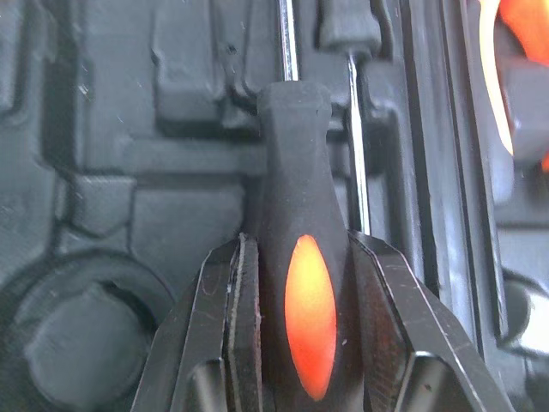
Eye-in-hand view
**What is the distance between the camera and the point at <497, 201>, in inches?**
4.6 inches

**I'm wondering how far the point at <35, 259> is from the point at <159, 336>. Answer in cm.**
6.6 centimeters

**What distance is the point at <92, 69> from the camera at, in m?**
0.123 meters

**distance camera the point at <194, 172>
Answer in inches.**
4.6 inches

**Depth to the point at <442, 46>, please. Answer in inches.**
4.8 inches

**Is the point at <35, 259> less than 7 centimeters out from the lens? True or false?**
false

